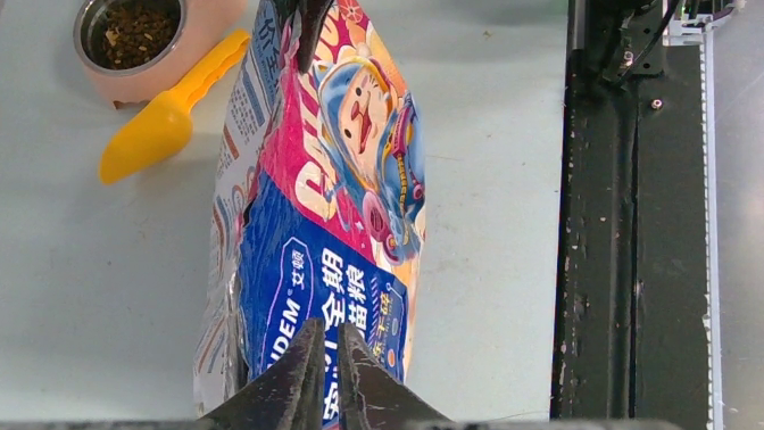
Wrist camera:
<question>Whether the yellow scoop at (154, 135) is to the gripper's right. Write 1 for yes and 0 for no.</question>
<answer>0</answer>
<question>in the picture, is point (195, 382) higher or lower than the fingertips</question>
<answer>lower</answer>
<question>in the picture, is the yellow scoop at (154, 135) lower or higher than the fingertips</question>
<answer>higher</answer>
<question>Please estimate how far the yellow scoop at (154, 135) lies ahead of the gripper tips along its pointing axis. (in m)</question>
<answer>0.348 meters</answer>
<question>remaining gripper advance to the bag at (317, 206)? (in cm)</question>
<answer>8.7 centimeters</answer>
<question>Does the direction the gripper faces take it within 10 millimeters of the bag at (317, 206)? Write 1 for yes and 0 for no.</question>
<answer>0</answer>
